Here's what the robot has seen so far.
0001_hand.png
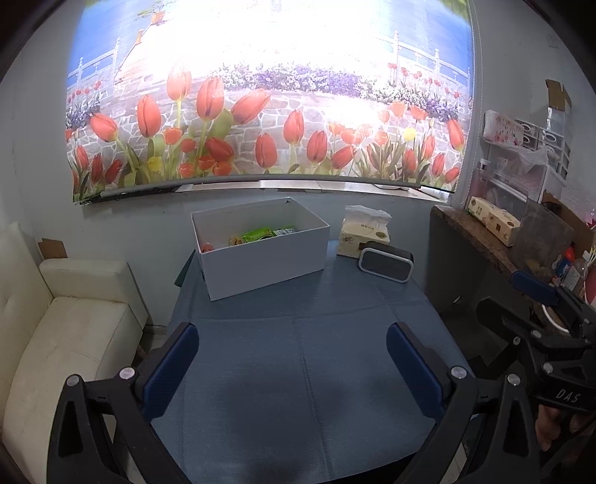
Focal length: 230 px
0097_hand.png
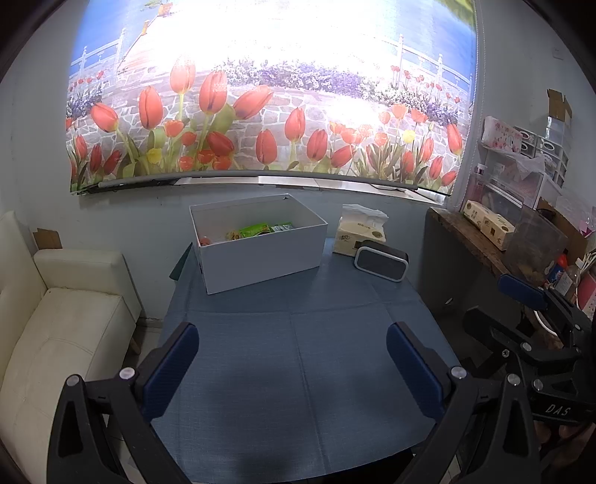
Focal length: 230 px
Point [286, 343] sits 0.38 m from the camera.
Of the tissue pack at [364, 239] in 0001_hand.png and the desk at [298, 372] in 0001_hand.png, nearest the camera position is the desk.
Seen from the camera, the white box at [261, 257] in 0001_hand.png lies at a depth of 0.46 m.
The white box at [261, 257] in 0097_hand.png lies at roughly 0.47 m from the camera.
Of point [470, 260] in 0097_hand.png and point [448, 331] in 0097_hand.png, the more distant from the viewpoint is point [448, 331] in 0097_hand.png.
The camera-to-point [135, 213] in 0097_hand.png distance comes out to 0.66 m.
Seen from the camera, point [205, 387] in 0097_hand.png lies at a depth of 0.29 m.
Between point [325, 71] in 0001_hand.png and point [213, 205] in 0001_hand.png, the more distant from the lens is point [213, 205] in 0001_hand.png.
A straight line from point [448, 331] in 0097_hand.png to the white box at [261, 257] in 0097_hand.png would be 1.37 m long.
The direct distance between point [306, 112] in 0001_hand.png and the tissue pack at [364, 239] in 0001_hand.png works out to 0.38 m.
